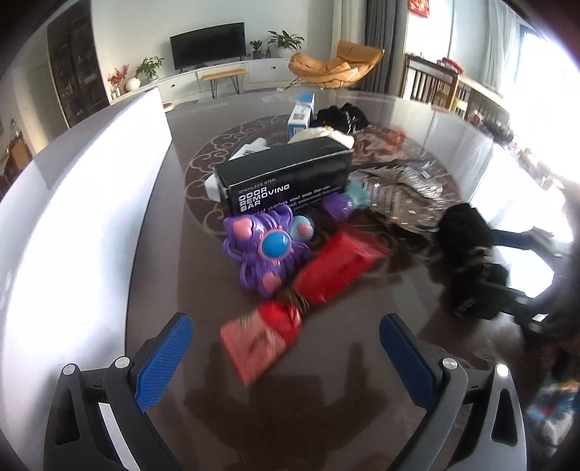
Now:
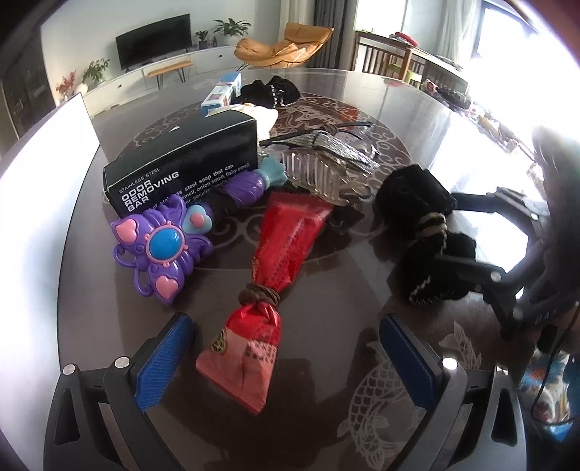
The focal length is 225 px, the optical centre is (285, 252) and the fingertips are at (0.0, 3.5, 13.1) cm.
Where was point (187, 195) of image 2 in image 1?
[290, 206]
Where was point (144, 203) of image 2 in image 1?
[255, 206]
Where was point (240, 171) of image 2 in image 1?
[333, 191]
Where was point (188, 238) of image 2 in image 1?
[293, 243]
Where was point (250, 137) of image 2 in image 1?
[346, 164]
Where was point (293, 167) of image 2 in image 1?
[376, 195]
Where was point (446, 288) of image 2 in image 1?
[483, 308]
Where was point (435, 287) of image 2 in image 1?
[474, 307]
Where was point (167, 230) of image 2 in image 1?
[278, 233]
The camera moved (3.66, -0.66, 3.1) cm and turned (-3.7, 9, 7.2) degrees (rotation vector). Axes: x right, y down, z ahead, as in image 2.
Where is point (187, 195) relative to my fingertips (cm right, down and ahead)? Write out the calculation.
Same point in image 1: (290, 206)
Lens distortion: too large to triangulate
Depth by eye ≈ 13.7 cm
Right of the camera ≈ -6.6 cm
Down from the camera ≈ -3.8 cm
Offset = (right, down, depth) - fingertips = (-6.6, -3.8, 13.7) - (0.0, 3.5, 13.1) = (-6.6, -7.3, 0.6) cm
Between the fingers? no
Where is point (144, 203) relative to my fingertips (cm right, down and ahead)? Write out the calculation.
Same point in image 1: (255, 206)
Lens distortion: too large to triangulate
Depth by eye ≈ 11.8 cm
Right of the camera ≈ -8.8 cm
Down from the camera ≈ -3.1 cm
Offset = (right, down, depth) - fingertips = (-8.8, -3.1, 11.8) - (0.0, 3.5, 13.1) = (-8.8, -6.6, -1.3) cm
Between the fingers? no
